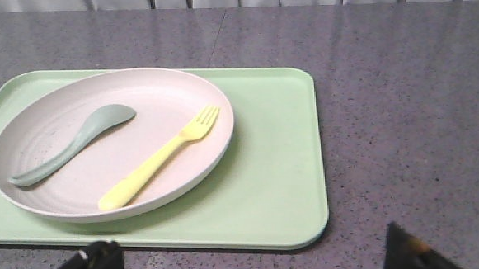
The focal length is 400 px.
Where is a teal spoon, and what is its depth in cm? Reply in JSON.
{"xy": [108, 115], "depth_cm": 42.2}
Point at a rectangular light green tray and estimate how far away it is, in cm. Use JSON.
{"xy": [264, 201], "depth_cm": 34.4}
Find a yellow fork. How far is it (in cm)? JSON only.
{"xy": [196, 129], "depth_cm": 41.4}
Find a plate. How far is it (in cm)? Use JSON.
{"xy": [166, 96], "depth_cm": 45.9}
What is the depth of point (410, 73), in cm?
49.3
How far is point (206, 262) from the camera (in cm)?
30.5
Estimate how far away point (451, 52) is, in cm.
52.7
